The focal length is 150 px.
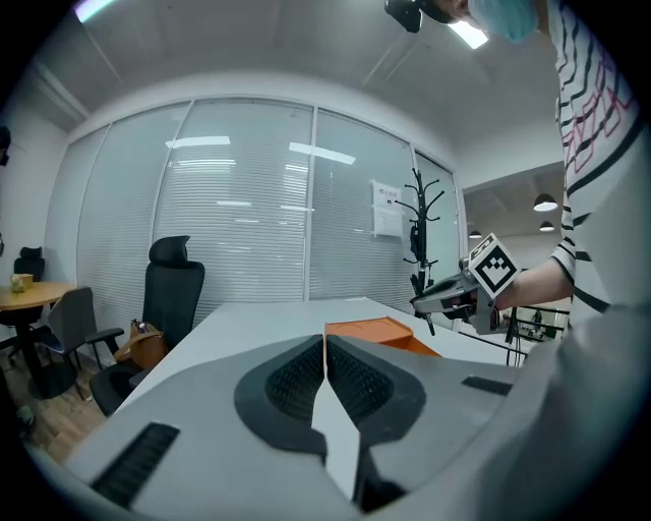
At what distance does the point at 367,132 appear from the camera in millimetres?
1215

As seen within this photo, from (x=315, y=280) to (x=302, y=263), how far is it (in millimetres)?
155

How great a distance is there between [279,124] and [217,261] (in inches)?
44.68

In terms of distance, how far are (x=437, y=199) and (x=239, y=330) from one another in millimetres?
2270

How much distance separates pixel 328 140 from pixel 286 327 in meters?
1.380

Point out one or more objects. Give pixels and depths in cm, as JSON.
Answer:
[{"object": "box", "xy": [381, 331], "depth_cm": 44.3}]

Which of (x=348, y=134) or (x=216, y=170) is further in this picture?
(x=348, y=134)

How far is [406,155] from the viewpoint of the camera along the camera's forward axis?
1.370 m

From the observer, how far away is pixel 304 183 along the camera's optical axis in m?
1.028

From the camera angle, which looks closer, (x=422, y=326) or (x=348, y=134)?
(x=422, y=326)

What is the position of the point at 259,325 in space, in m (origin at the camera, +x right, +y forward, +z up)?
(-0.282, 0.604, -0.277)

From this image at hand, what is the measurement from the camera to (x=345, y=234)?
44.71 inches

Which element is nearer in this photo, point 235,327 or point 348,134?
point 235,327

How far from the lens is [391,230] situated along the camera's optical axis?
1271mm

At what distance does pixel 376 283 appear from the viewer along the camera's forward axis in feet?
4.034

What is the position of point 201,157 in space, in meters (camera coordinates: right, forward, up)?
(-0.877, 0.789, 0.738)

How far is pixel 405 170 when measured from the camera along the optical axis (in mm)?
1351

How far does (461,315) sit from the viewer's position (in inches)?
9.62
